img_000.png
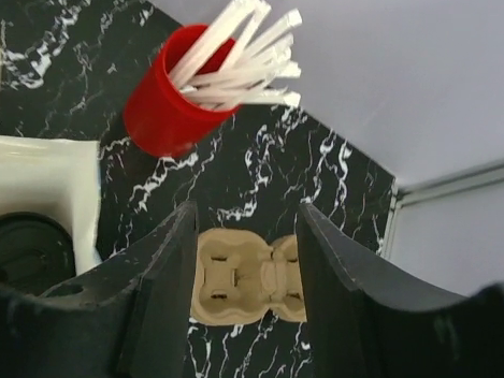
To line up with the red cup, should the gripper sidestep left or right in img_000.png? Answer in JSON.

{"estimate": "left"}

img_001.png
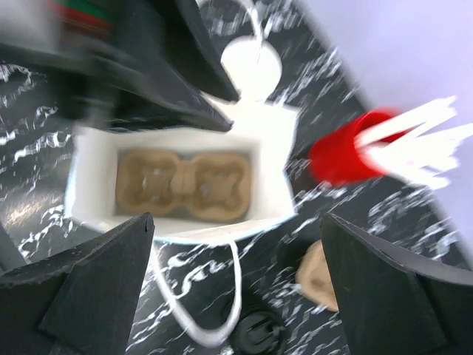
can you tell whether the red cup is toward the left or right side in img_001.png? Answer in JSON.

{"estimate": "right"}

